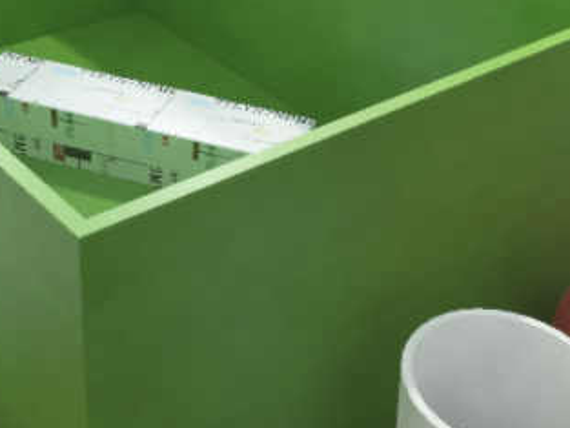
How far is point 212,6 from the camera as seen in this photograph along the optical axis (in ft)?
2.153

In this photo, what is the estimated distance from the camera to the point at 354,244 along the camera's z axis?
1.051 ft

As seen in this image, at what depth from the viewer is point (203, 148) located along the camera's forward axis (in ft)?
1.708

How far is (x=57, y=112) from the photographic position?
0.534m

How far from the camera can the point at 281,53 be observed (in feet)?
2.031

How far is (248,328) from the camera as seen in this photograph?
302mm

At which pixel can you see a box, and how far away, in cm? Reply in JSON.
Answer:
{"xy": [117, 121], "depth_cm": 52.7}
